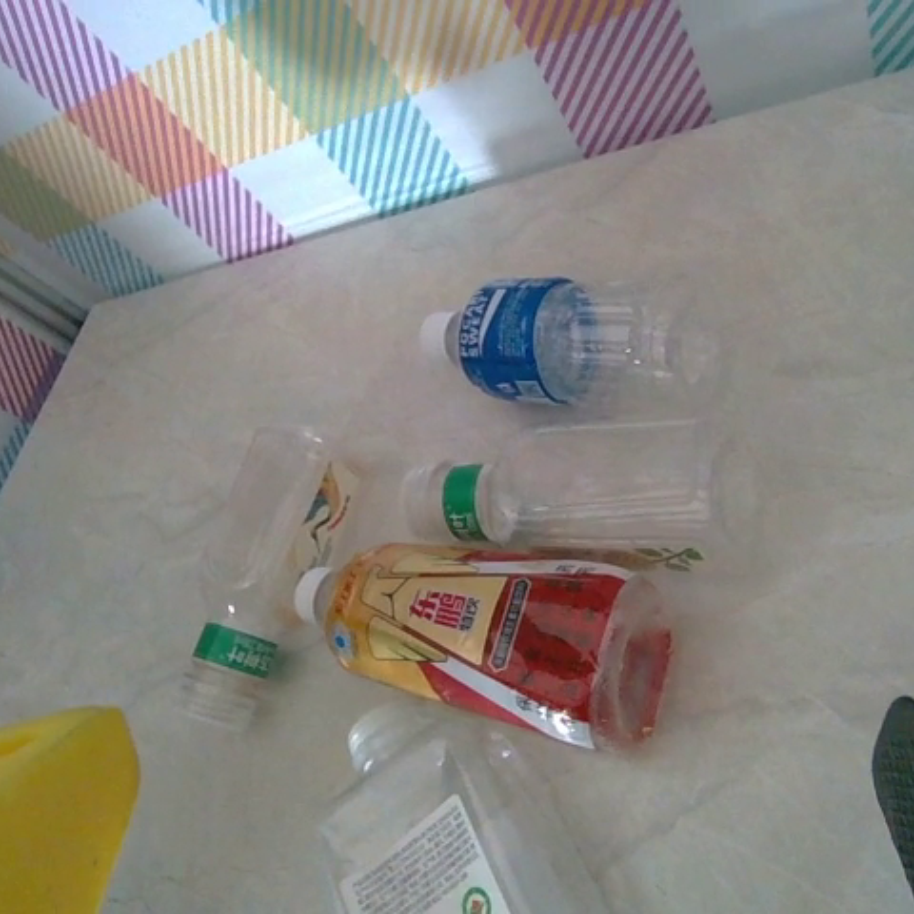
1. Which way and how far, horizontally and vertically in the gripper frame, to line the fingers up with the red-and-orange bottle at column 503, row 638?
Right: 1mm, down: 111mm
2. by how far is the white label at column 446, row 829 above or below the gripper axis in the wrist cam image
Down: 169mm
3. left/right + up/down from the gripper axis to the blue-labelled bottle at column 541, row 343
Right: 20mm, down: 35mm
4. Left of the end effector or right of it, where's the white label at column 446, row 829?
Left
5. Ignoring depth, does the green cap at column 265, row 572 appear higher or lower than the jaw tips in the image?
Higher
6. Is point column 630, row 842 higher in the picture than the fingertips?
No
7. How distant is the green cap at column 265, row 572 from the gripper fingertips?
323mm
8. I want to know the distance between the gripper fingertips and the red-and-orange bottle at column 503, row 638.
189mm
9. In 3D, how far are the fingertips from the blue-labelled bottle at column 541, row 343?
278mm
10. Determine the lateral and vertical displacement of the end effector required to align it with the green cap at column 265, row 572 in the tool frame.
Left: 122mm, down: 153mm
